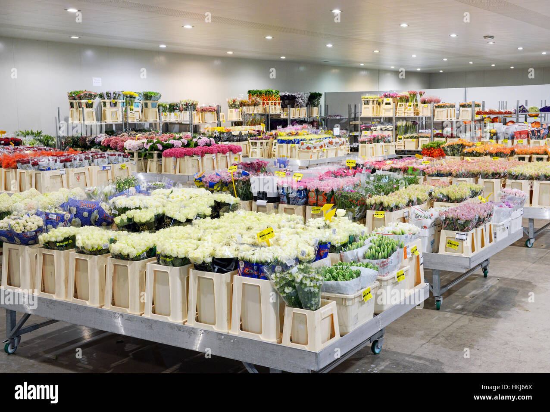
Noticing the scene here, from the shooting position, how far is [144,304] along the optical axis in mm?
3302

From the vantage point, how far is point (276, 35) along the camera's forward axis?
10.9 metres

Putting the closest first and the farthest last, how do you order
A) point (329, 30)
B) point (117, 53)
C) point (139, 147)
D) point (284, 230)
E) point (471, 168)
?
point (284, 230) < point (471, 168) < point (139, 147) < point (329, 30) < point (117, 53)

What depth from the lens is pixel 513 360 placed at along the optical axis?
153 inches

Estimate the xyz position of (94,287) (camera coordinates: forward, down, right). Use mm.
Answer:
(3448, 506, -1123)

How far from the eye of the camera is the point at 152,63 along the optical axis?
13655 millimetres

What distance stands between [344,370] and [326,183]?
6.62 feet

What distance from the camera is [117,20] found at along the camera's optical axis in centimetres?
886

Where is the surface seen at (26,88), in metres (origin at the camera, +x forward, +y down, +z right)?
(11.19, -2.36, -5.02)

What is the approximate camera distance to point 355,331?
2.98 m

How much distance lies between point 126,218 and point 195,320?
1.23 m

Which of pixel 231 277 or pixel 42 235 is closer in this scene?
pixel 231 277

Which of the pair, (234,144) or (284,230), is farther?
(234,144)

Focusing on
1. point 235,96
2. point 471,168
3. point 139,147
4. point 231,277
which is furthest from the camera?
point 235,96

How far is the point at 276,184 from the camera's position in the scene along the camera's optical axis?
5430 millimetres

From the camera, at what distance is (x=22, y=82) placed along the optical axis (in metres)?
11.1

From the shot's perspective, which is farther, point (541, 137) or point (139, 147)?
point (541, 137)

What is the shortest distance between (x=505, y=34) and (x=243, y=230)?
9.83m

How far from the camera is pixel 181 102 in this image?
12.5m

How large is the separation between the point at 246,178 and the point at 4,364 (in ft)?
9.16

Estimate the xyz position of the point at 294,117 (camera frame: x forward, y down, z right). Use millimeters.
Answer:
(14603, -2320, 515)

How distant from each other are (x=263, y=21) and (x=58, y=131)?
207 inches

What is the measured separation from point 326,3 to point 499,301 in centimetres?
470
